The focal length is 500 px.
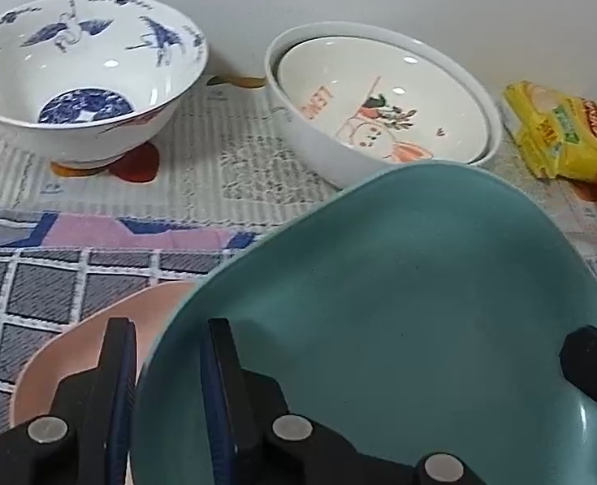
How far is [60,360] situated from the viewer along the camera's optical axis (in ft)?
0.730

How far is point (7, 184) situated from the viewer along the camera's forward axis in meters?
0.316

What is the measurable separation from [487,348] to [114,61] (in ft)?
1.191

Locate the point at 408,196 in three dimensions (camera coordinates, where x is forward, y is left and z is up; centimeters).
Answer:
(14.7, -3.3, 1.3)

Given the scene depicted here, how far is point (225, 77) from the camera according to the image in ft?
1.473

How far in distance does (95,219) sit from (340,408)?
23.1cm

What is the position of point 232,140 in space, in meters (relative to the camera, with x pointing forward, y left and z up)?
(0.398, 0.052, 0.082)

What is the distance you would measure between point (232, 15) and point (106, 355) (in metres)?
0.388

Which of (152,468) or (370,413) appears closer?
(152,468)

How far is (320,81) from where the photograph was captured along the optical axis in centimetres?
42.9

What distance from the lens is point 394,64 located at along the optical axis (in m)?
0.443

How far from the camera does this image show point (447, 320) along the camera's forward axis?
0.152 meters

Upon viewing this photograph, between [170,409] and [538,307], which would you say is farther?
[538,307]

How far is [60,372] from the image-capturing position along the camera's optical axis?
221 mm

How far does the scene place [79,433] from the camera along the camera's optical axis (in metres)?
0.076

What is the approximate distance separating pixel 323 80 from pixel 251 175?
4.92 inches

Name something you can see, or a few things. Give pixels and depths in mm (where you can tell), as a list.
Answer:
- pink plate (55, 369)
- blue-patterned bowl (81, 81): 372 mm
- teal plate (402, 340): 147 mm

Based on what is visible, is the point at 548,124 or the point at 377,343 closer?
the point at 377,343
